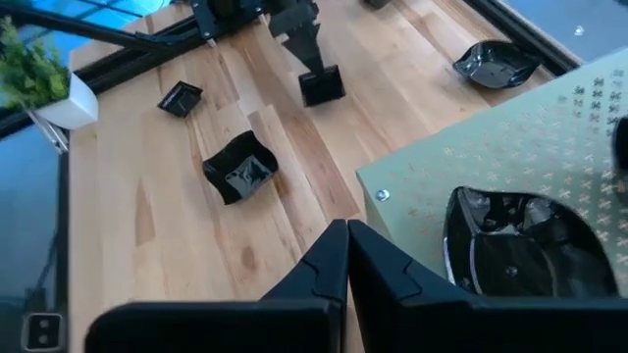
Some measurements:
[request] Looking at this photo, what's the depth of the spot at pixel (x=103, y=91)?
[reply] 612 mm
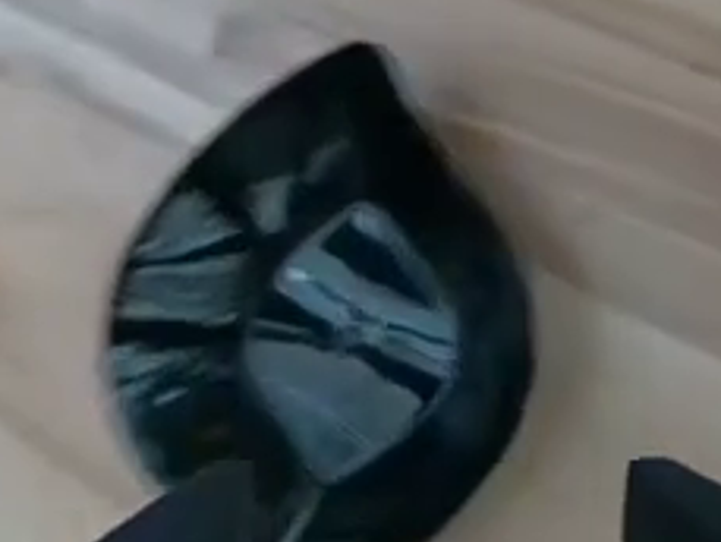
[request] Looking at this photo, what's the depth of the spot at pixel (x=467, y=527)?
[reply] 199 mm
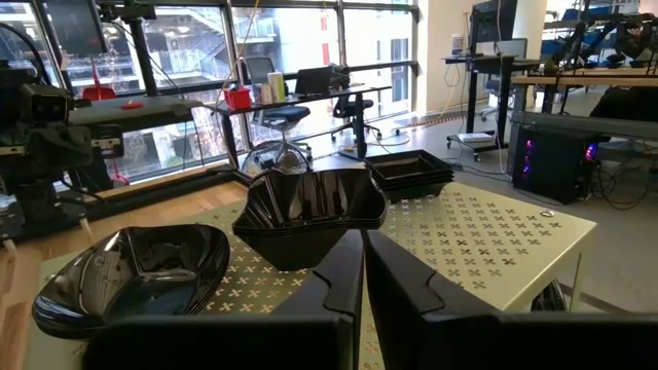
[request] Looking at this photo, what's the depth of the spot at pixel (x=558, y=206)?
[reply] 2423 mm
